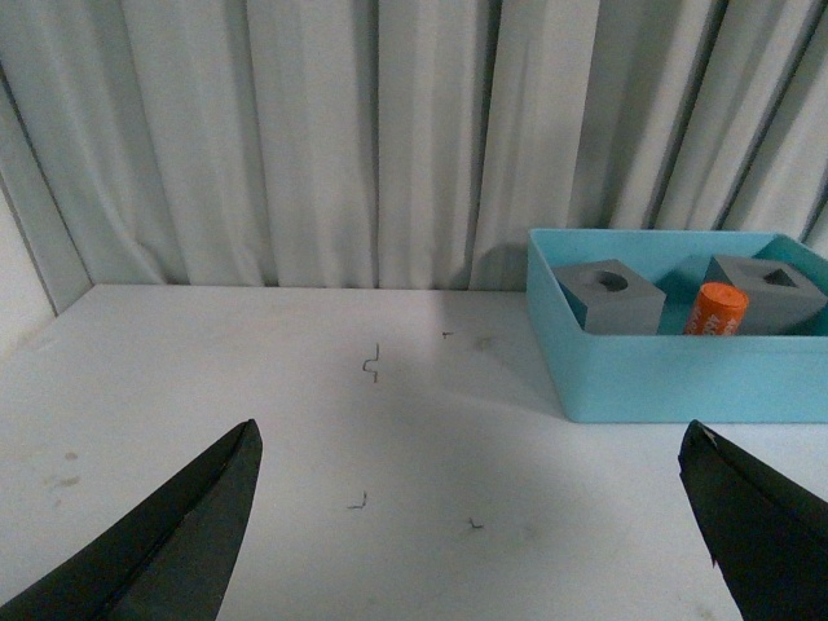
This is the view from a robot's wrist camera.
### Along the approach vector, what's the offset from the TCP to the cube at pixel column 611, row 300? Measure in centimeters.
Approx. 36.2 centimeters.

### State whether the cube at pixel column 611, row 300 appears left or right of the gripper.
It's right for the cube at pixel column 611, row 300.

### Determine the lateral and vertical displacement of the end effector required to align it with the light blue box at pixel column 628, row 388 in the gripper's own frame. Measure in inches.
Move 7.1 inches to the right and 8.4 inches down.

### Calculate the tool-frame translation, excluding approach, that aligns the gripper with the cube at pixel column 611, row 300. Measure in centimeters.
The in-plane displacement from the gripper axis to the cube at pixel column 611, row 300 amounts to 18.3 centimeters to the right and 16.5 centimeters down.

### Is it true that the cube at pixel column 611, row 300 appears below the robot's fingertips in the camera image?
No.

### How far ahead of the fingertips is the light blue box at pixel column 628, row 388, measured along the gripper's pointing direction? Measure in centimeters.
Approximately 28.6 centimeters.

